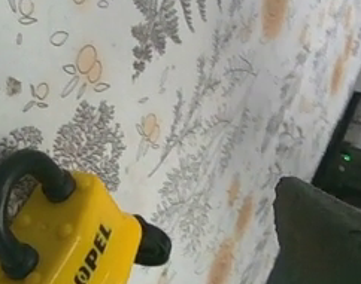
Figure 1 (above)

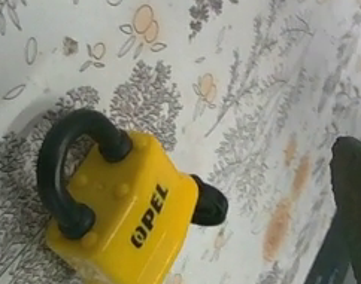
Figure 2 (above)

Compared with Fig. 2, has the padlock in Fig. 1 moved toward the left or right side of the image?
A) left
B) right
A
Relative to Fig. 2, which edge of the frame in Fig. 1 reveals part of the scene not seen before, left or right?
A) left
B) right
B
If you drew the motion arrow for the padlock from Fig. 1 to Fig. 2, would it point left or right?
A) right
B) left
A
